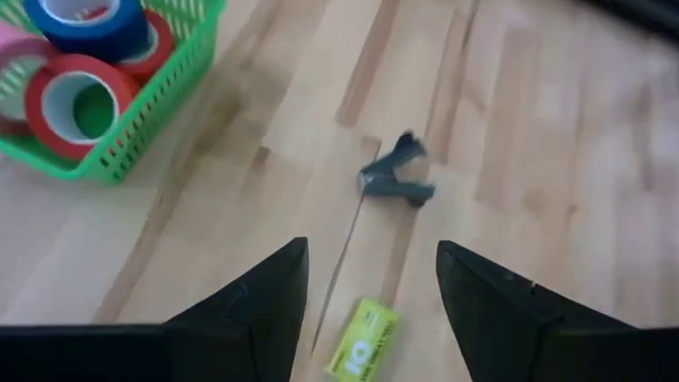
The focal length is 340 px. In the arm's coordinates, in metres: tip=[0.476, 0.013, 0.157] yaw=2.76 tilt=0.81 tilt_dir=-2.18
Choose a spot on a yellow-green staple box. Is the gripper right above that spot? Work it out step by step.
Yellow-green staple box: at (362, 351)
Spot straight below the gripper: (309, 310)
Gap right in the picture ≈ 0.035 m
Gap up in the picture ≈ -0.027 m
Picture right, in the arm's axes = (cos(yaw), sin(yaw)) = (cos(2.76), sin(2.76)) = (-0.928, 0.372)
Picture up, in the arm's axes = (-sin(yaw), cos(yaw)) = (-0.372, -0.928)
Move = gap right × picture right + gap up × picture up = 0.035 × (-0.928, 0.372) + (-0.027) × (-0.372, -0.928) = (-0.022, 0.038) m
Goal = tip + move = (0.476, 0.013) + (-0.022, 0.038) = (0.454, 0.051) m
Distance to move = √((-0.022)² + 0.038²) = 0.044 m
Lined up (within 0.02 m)? 0.044 ≥ 0.02, so no
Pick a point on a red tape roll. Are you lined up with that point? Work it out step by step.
Red tape roll: at (74, 72)
Spot straight below the gripper: (309, 310)
Gap right in the picture ≈ -0.159 m
Gap up in the picture ≈ 0.129 m
Picture right, in the arm's axes = (cos(yaw), sin(yaw)) = (cos(2.76), sin(2.76)) = (-0.928, 0.372)
Picture up, in the arm's axes = (-sin(yaw), cos(yaw)) = (-0.372, -0.928)
Move = gap right × picture right + gap up × picture up = -0.159 × (-0.928, 0.372) + 0.129 × (-0.372, -0.928) = (0.100, -0.179) m
Goal = tip + move = (0.476, 0.013) + (0.100, -0.179) = (0.576, -0.166) m
Distance to move = √(0.100² + (-0.179)²) = 0.205 m
Lined up (within 0.02 m)? 0.205 ≥ 0.02, so no
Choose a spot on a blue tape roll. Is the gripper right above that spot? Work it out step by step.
Blue tape roll: at (107, 36)
Spot straight below the gripper: (309, 310)
Gap right in the picture ≈ -0.141 m
Gap up in the picture ≈ 0.149 m
Picture right, in the arm's axes = (cos(yaw), sin(yaw)) = (cos(2.76), sin(2.76)) = (-0.928, 0.372)
Picture up, in the arm's axes = (-sin(yaw), cos(yaw)) = (-0.372, -0.928)
Move = gap right × picture right + gap up × picture up = -0.141 × (-0.928, 0.372) + 0.149 × (-0.372, -0.928) = (0.075, -0.191) m
Goal = tip + move = (0.476, 0.013) + (0.075, -0.191) = (0.551, -0.178) m
Distance to move = √(0.075² + (-0.191)²) = 0.205 m
Lined up (within 0.02 m)? 0.205 ≥ 0.02, so no
